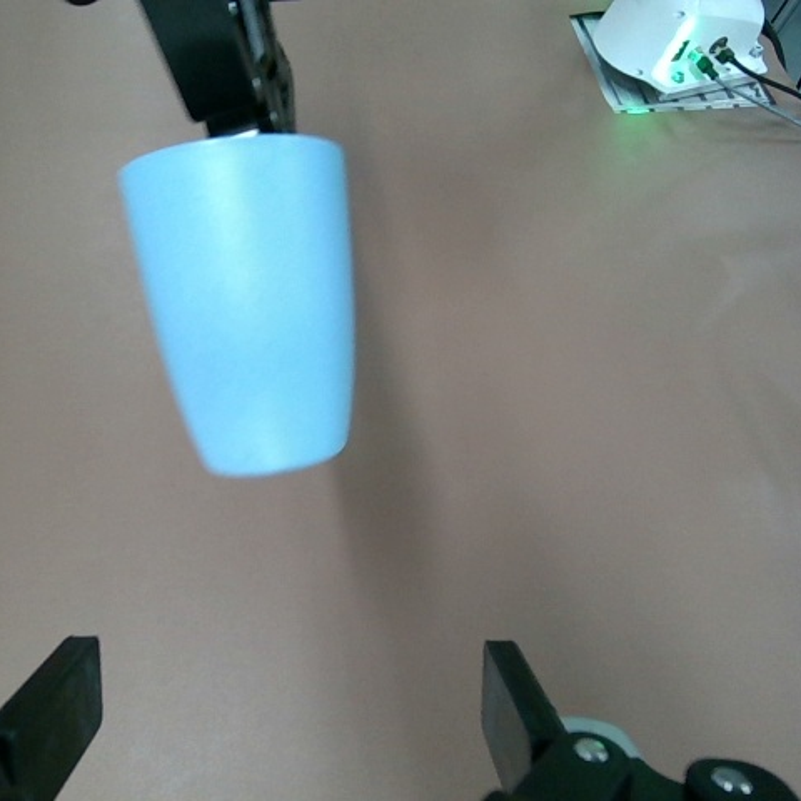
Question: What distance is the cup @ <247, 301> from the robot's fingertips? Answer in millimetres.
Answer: 160 mm

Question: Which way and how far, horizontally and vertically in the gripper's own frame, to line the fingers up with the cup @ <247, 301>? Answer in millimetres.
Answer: left 28 mm / up 98 mm

